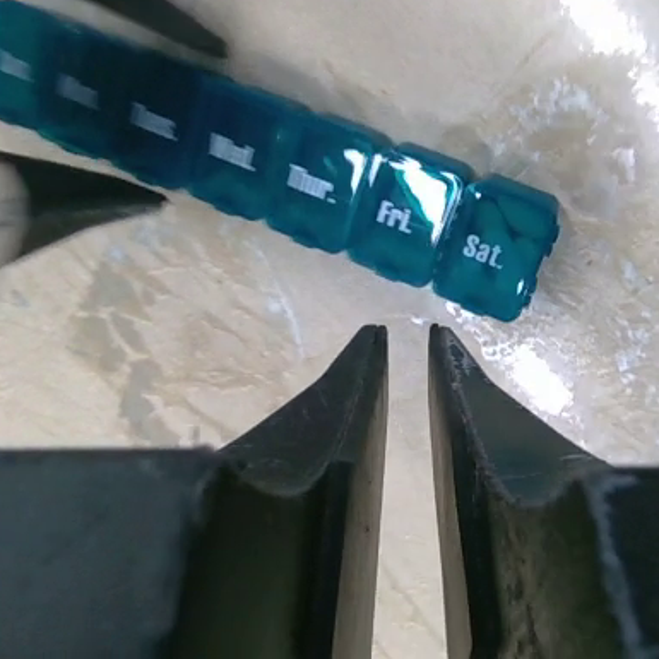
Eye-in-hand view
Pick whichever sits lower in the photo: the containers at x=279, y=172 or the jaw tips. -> the jaw tips
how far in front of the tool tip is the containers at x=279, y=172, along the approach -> 2.9 inches
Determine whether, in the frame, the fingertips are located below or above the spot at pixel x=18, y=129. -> below
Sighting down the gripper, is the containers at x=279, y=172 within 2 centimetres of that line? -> nope
